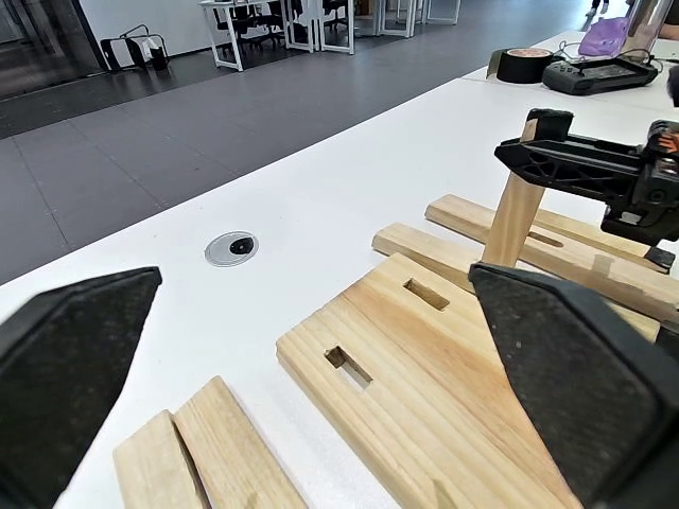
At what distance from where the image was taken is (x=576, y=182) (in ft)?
0.67

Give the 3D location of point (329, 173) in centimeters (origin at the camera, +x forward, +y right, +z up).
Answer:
(49.9, -1.2, 14.6)

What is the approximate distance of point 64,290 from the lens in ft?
0.22

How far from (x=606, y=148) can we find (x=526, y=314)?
0.20m

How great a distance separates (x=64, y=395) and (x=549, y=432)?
0.313ft

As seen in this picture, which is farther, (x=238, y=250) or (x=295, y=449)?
(x=238, y=250)

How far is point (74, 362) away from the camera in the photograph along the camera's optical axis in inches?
2.53

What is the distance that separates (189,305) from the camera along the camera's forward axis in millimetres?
313

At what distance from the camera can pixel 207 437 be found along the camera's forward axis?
0.20 metres

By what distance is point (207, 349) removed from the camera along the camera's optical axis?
0.27m

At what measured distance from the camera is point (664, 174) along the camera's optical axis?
0.558 ft

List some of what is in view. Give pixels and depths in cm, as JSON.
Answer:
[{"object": "crossbar", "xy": [511, 217], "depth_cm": 25.7}]

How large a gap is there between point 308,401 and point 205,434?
68mm

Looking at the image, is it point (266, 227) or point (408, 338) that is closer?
point (408, 338)

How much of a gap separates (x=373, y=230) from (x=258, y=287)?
15.4cm

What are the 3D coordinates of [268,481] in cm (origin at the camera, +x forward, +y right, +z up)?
(17.5, -3.7, -11.7)

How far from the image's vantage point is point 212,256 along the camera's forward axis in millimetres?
366

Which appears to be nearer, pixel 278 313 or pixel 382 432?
pixel 382 432
